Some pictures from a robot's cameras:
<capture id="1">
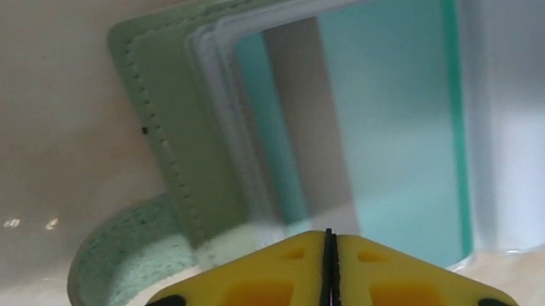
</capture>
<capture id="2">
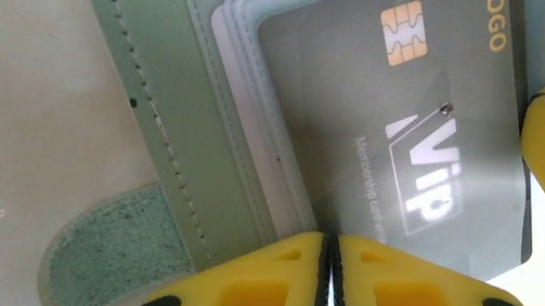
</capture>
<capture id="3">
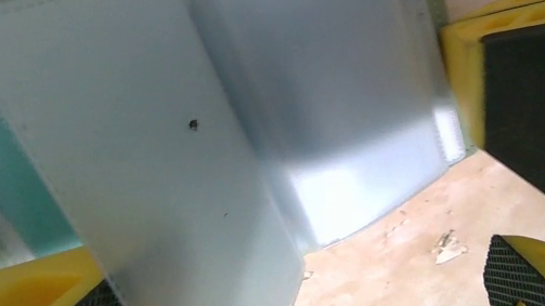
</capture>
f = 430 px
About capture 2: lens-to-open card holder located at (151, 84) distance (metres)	0.071
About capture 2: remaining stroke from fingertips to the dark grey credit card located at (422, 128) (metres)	0.008
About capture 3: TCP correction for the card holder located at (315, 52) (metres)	left: 0.005, then up: 0.030
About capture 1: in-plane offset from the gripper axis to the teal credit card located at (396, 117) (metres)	right: 0.016, then up: 0.020
